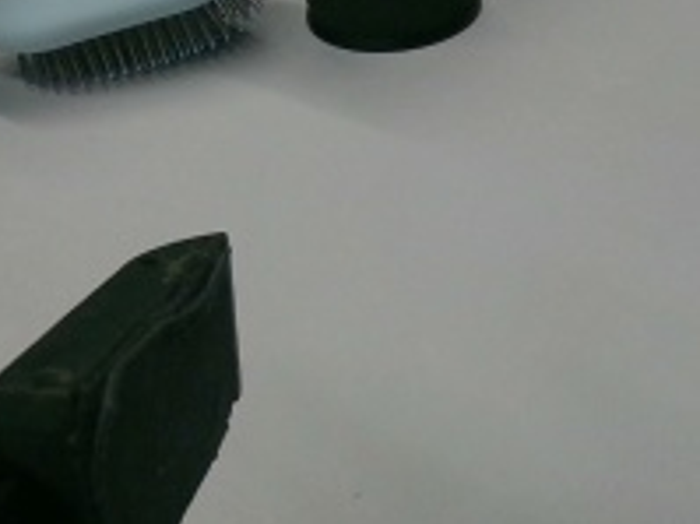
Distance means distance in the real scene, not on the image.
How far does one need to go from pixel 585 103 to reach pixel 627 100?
17 millimetres

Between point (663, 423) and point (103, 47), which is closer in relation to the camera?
point (663, 423)

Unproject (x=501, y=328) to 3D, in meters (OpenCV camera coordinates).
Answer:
(0.044, 0.019, 0.216)

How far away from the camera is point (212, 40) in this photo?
35.5 cm

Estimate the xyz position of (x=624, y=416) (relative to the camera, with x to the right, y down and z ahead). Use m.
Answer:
(0.070, 0.040, 0.189)

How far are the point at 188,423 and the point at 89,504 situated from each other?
0.62 inches

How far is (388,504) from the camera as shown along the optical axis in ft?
0.61

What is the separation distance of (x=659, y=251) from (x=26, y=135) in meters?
0.25

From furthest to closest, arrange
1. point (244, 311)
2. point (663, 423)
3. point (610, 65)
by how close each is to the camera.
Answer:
1. point (610, 65)
2. point (244, 311)
3. point (663, 423)

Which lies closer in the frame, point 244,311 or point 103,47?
point 244,311

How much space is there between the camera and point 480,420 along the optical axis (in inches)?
7.71

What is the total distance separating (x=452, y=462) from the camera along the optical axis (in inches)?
7.46

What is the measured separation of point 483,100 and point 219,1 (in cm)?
13.0

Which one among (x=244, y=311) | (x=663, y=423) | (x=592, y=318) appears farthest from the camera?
(x=244, y=311)

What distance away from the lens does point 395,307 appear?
0.23 m

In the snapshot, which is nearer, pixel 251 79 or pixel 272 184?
pixel 272 184

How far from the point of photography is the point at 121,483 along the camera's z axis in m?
0.07

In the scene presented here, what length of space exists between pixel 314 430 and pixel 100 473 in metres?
0.14

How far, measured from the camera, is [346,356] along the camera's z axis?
0.717 ft

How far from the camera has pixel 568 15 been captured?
337 mm

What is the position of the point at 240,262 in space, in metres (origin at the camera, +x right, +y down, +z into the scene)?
(-0.034, 0.000, 0.253)

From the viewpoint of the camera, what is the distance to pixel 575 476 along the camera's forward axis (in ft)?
0.59
